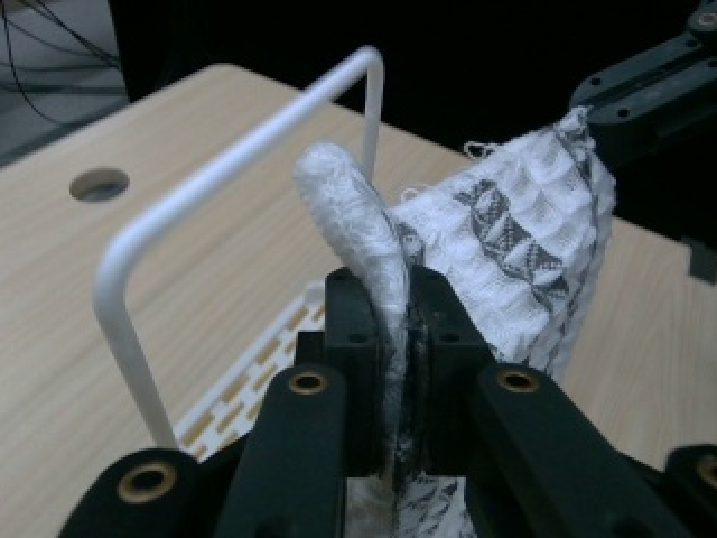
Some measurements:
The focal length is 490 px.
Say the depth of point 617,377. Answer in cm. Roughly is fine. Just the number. 34
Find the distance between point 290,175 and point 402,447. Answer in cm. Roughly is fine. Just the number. 39
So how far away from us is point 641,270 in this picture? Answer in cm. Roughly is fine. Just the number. 42
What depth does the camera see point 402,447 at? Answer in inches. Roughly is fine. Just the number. 3
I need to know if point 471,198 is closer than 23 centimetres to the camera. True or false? True.
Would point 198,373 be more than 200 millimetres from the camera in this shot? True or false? True.
